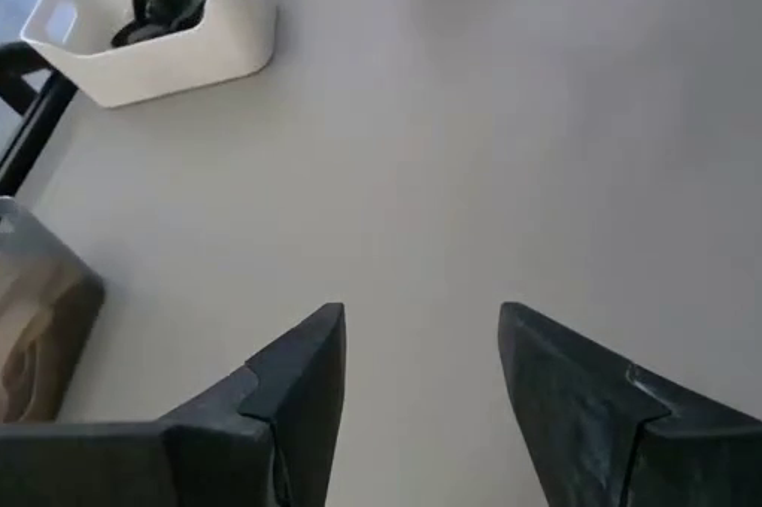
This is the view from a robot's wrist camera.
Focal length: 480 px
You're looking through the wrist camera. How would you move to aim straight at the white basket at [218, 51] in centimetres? Left by 14.2 centimeters, up by 6.9 centimeters
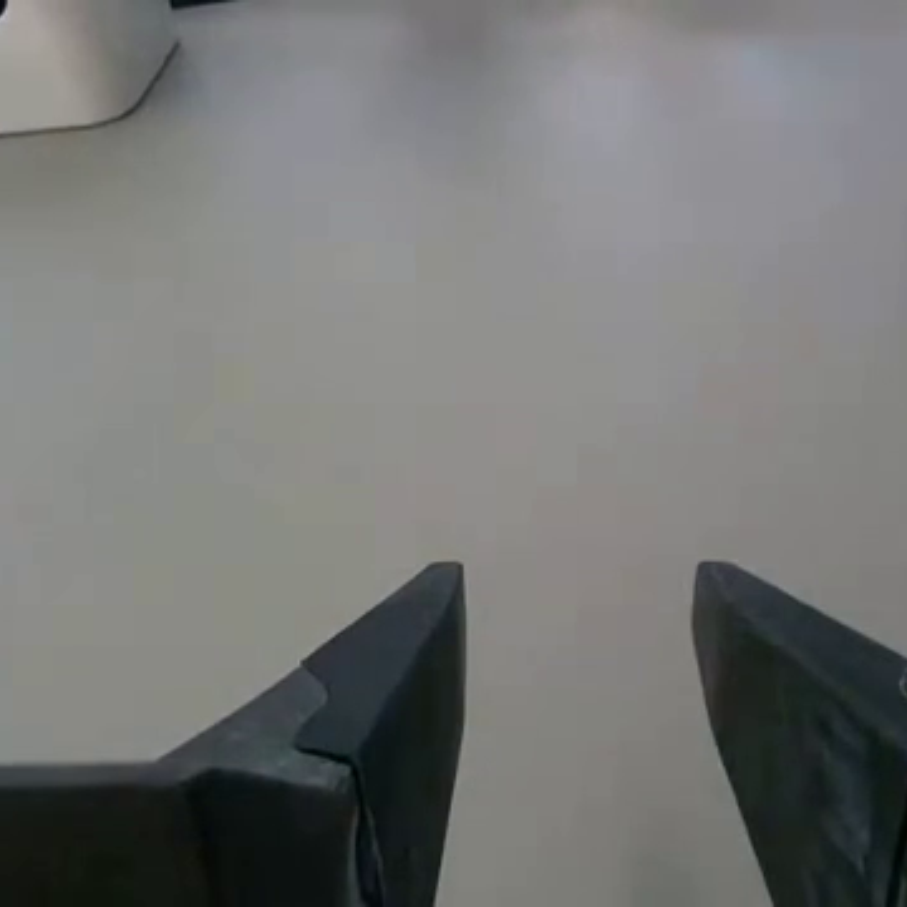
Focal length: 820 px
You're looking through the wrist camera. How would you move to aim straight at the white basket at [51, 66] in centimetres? Left by 23.7 centimeters, up by 10.3 centimeters
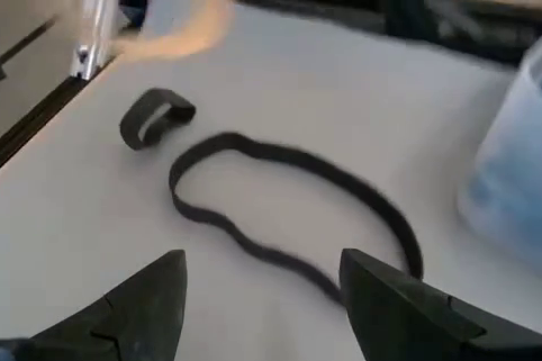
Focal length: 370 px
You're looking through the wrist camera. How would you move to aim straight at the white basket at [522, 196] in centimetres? Right by 12.3 centimeters, up by 0.1 centimeters
